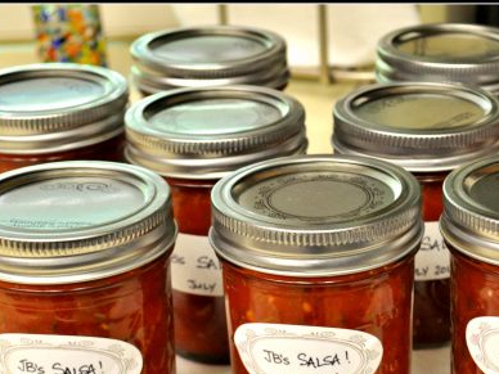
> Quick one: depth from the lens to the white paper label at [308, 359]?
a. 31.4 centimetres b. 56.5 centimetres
b.
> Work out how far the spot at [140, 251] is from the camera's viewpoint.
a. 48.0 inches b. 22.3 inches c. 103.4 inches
b.
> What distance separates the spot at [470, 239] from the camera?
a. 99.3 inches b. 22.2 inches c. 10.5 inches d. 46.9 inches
b.
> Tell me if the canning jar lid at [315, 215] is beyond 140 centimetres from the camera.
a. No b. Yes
a.
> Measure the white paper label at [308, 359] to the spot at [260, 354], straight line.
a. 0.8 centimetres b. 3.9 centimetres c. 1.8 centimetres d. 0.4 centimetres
c.
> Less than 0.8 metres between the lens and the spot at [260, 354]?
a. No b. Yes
b.
